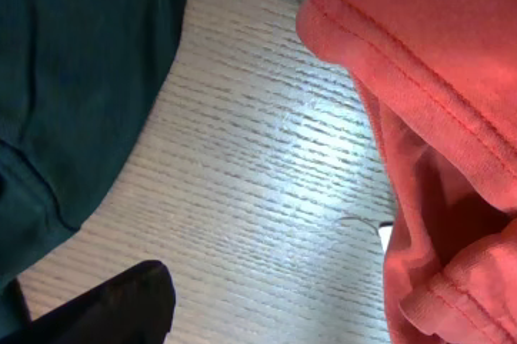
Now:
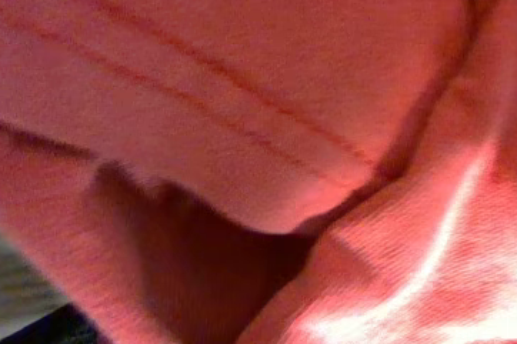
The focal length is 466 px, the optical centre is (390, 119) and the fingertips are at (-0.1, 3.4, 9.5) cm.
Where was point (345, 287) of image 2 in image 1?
out of view
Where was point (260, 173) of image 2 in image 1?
[496, 176]
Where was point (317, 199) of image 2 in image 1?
out of view
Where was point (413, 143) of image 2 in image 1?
out of view
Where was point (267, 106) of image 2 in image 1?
[509, 148]
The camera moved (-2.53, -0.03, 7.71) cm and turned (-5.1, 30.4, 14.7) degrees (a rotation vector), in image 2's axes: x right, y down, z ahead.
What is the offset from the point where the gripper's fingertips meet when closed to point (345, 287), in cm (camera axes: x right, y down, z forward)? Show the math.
In image 1: out of view, so can't triangulate
Depth ≈ 8.6 cm
Right of the camera = (x - centre x) × depth / focal length = (345 - 390) × 8.6 / 466 = -0.8 cm
Down from the camera = (y - centre y) × depth / focal length = (287 - 119) × 8.6 / 466 = 3.1 cm
From the fingertips = (right, down, depth) - fingertips = (-0.8, 3.1, 8.6) - (-0.1, 3.4, 9.5) = (-0.7, -0.3, -0.9) cm
Between the fingers? yes
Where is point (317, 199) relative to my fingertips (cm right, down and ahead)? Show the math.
In image 1: out of view, so can't triangulate
Depth ≈ 8.8 cm
Right of the camera = (x - centre x) × depth / focal length = (317 - 390) × 8.8 / 466 = -1.4 cm
Down from the camera = (y - centre y) × depth / focal length = (199 - 119) × 8.8 / 466 = 1.5 cm
From the fingertips = (right, down, depth) - fingertips = (-1.4, 1.5, 8.8) - (-0.1, 3.4, 9.5) = (-1.3, -1.9, -0.7) cm
Between the fingers? no
